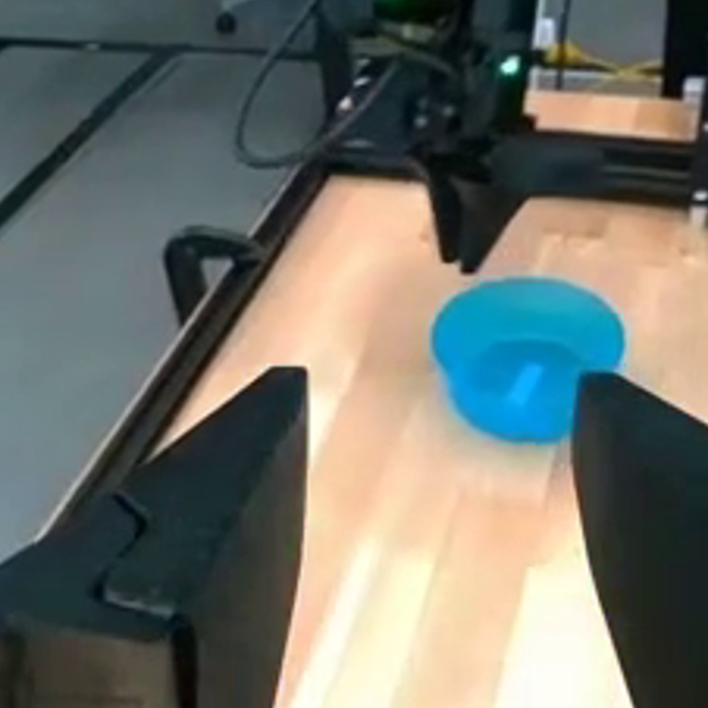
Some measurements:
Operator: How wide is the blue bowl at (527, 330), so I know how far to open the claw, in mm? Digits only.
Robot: 115
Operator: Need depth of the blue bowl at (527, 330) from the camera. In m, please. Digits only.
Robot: 0.647
